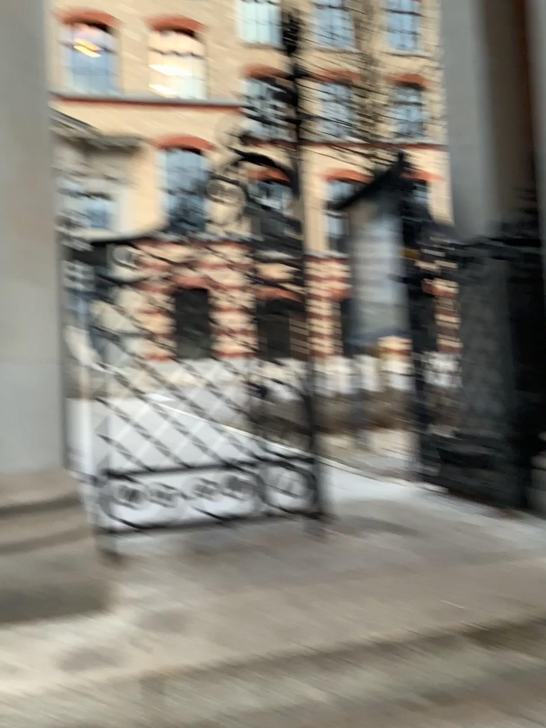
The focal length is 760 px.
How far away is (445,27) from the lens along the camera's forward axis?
3.48 meters

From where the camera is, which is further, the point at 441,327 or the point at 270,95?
the point at 441,327

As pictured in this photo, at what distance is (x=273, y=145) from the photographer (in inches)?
111

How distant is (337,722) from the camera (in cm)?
158

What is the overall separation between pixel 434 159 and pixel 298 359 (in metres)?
1.39

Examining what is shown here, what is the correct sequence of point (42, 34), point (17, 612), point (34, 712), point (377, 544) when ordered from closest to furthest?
point (34, 712) < point (17, 612) < point (42, 34) < point (377, 544)

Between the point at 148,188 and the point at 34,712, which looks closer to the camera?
the point at 34,712

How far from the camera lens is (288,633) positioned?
175 centimetres

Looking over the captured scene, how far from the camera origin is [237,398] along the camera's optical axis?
2760 mm

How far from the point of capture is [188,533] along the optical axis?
2656 mm

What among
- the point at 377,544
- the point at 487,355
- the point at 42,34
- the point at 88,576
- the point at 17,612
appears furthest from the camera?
the point at 487,355

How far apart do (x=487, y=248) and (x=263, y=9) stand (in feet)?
4.25

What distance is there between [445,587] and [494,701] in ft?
1.27

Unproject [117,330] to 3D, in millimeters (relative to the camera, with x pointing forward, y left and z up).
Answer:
(2661, 549, 117)

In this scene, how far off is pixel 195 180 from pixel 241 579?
142 cm

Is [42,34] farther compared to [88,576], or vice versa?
[42,34]

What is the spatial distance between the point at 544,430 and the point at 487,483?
20.2 inches

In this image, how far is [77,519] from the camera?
2.07 m

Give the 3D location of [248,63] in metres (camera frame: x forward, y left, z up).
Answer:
(2.78, 0.09, 1.12)

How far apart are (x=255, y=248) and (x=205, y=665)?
1568 mm

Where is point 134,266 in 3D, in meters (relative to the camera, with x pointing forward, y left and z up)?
(2.68, 0.49, 0.35)

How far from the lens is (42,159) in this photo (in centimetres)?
210

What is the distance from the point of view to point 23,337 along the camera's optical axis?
2.06m
